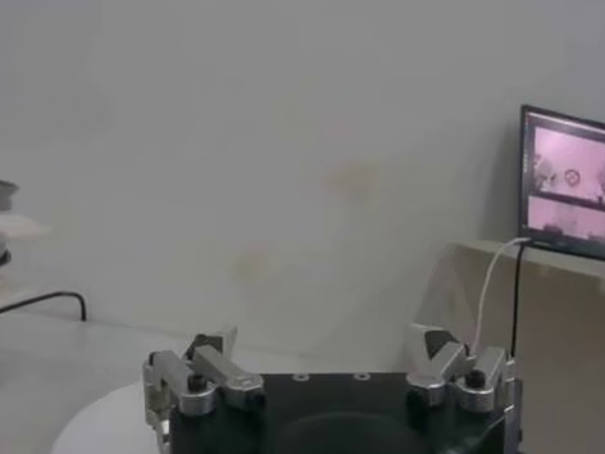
Does the spot at [28, 394] appear deeper in the image than the spot at [290, 195]?
no

Which is farther from the spot the photo was taken from, the spot at [594, 17] or the spot at [483, 246]?
the spot at [594, 17]

Estimate the true distance between the spot at [299, 318] and the spot at [483, 246]. Report lengths in centimetres.
approx. 33.0 cm

What distance separates the spot at [299, 318] from the camera, in centimetres?
approx. 74.4 cm

Could you estimate how far the spot at [317, 48] is from the camera, in centimetres?
approx. 74.8 cm

Let me know the depth of the spot at [191, 67]. Report lengths in centimetres.
approx. 72.1 cm

